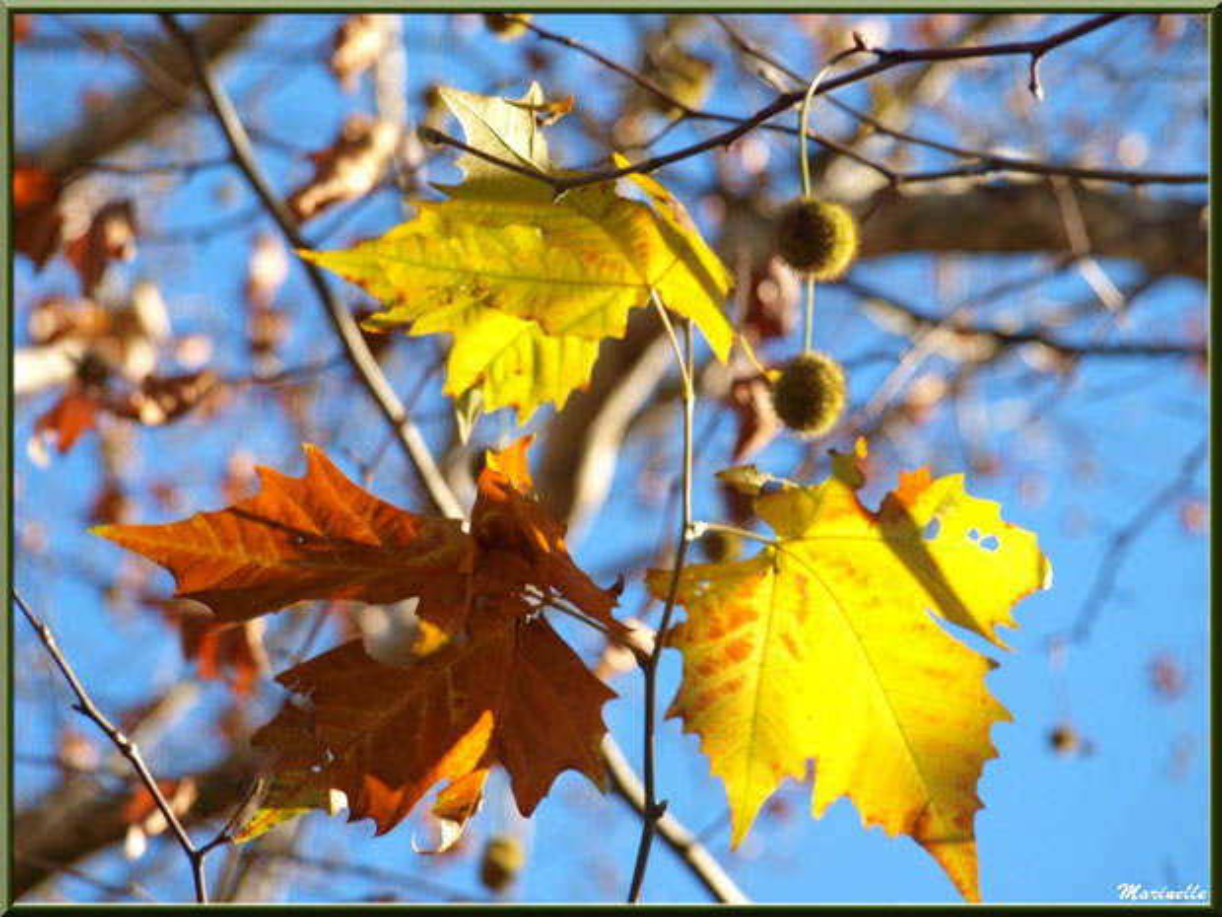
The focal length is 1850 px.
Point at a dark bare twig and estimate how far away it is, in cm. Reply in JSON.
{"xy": [828, 85], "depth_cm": 53.5}
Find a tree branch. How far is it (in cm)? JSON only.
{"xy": [316, 279], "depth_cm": 74.8}
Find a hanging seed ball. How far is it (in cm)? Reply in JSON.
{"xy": [811, 395], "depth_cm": 64.5}
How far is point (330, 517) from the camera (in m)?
0.502
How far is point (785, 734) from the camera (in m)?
0.520
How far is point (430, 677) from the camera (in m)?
0.502
